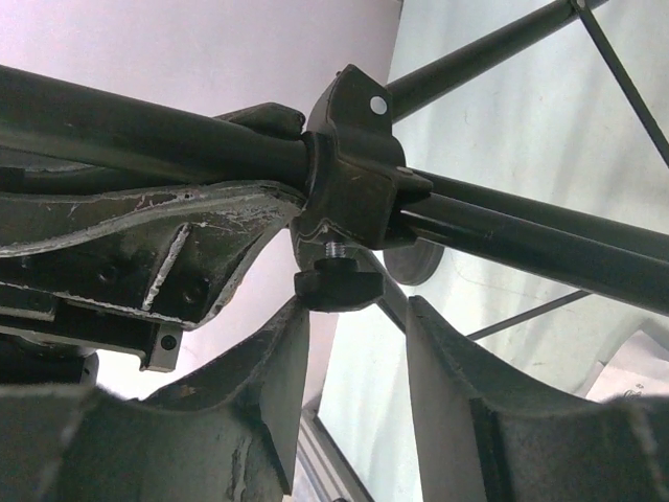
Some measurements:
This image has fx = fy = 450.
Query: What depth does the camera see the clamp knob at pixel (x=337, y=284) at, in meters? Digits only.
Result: 0.135
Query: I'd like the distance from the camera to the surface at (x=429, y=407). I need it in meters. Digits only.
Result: 0.097
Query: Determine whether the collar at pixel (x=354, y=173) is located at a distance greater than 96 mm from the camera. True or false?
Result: True.
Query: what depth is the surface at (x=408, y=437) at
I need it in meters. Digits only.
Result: 0.501
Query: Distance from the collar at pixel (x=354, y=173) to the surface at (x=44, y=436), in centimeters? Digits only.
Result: 9.8
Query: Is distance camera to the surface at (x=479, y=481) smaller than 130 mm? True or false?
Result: True.
